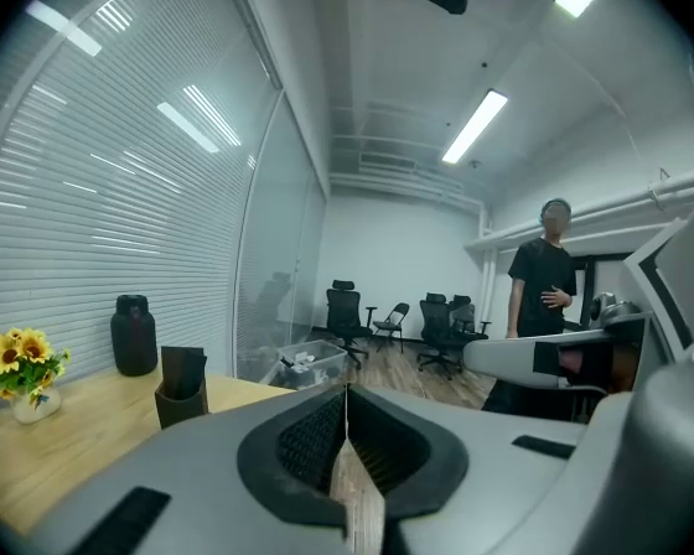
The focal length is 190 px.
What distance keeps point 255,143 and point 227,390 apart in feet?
4.216

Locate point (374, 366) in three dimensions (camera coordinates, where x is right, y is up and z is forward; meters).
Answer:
(0.355, -1.122, 2.202)

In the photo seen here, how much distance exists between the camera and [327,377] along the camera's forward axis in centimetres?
171.8

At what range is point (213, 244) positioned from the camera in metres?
0.800

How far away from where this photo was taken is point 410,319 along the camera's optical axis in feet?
10.845

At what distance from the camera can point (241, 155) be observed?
2.830 feet

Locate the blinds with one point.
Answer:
(102, 244)

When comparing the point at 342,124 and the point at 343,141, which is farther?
the point at 343,141

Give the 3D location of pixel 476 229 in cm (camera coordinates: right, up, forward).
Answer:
(266.6, 102.3, 339.3)

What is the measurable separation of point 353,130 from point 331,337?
3.431 metres

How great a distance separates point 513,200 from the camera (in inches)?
97.27

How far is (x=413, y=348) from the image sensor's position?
9.860ft

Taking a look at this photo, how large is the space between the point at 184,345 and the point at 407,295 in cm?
324.3

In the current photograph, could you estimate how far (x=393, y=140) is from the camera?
7.541 ft

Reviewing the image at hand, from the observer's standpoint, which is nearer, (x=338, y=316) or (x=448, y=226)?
(x=338, y=316)

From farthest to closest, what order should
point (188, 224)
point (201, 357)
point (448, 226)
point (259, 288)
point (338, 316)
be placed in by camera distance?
1. point (448, 226)
2. point (338, 316)
3. point (259, 288)
4. point (188, 224)
5. point (201, 357)

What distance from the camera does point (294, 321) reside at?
7.242 ft

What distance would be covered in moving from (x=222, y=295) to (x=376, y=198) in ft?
10.512
